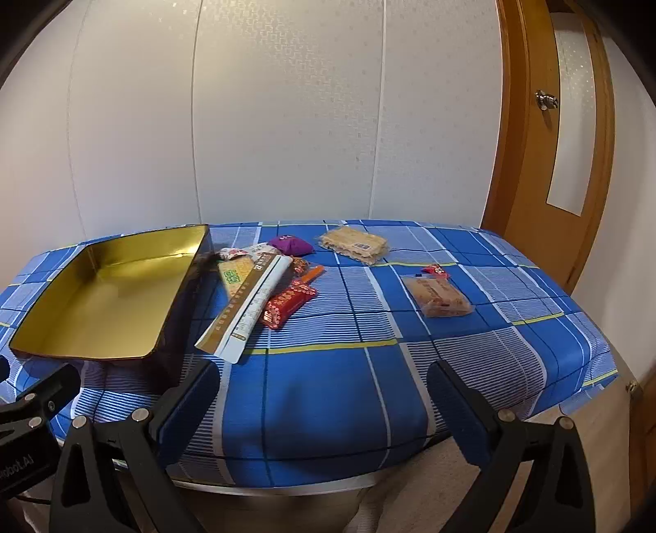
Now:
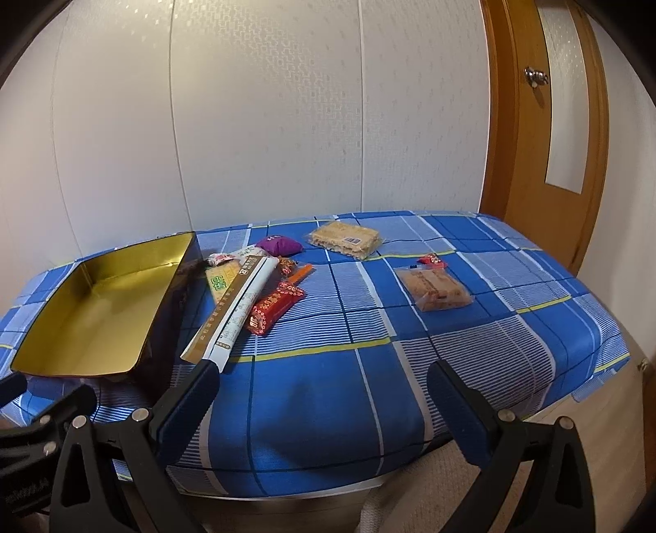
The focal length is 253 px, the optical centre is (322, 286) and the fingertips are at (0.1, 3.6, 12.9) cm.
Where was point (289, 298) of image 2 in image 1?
[302, 296]
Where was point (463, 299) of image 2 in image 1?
[465, 309]
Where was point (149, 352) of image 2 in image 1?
[163, 340]
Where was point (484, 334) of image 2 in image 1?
[482, 341]
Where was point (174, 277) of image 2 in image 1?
[189, 268]
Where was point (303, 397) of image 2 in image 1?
[316, 390]
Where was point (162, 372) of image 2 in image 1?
[175, 360]
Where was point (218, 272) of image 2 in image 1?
[231, 266]
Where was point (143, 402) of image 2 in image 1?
[153, 389]
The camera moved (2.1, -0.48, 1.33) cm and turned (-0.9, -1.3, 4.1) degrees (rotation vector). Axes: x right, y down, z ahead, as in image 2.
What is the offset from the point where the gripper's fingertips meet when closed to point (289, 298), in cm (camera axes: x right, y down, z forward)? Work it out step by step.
Same point in image 1: (302, 296)
Lens distortion: small
Corrected for the turn = (302, 296) rotated by (0.9, 1.3, -4.1) degrees = (308, 293)
Shift in x = 308 - 289 = 19 px
Pixels from centre = 308 - 322 = -14 px
Depth = (focal length * move right - pixels from centre * move ahead) / shift = (253 * 2.1 - (-14) * 1.33) / 19 = (531.3 - (-18.62)) / 19 = 549.92 / 19 = 28.9 cm
Right of the camera = (x - centre x) * depth / focal length = (289 - 322) * 28.9 / 253 = -3.8 cm
Down from the camera = (y - centre y) * depth / focal length = (298 - 286) * 28.9 / 253 = 1.4 cm
Offset = (right, down, depth) - fingertips = (-3.8, 1.4, 28.9) - (0.1, 3.6, 12.9) = (-3.9, -2.2, 16.0) cm
Between the fingers? no
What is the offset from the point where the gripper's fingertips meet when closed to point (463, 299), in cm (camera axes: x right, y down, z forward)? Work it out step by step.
Same point in image 1: (465, 309)
Lens distortion: too large to triangulate
Depth: about 26.3 cm
Right of the camera: about 16.6 cm
Down from the camera: about 1.6 cm
Offset = (right, down, depth) - fingertips = (16.6, 1.6, 26.3) - (0.1, 3.6, 12.9) = (16.5, -2.0, 13.4) cm
Between the fingers? no
